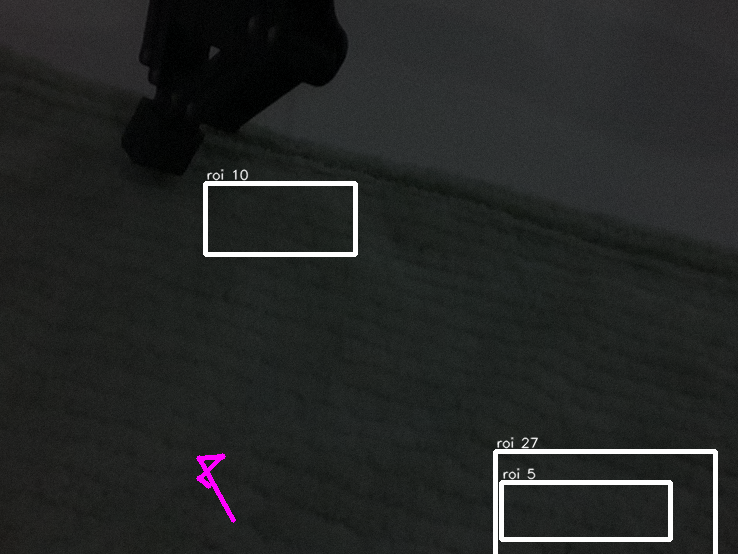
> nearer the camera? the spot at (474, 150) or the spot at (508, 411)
The spot at (508, 411).
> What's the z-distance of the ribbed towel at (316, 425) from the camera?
25.2 cm.
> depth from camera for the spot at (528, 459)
25.7 cm.
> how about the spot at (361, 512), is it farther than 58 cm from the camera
No.
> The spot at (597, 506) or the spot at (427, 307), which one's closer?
The spot at (597, 506).
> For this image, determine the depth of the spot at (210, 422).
24.6 cm.
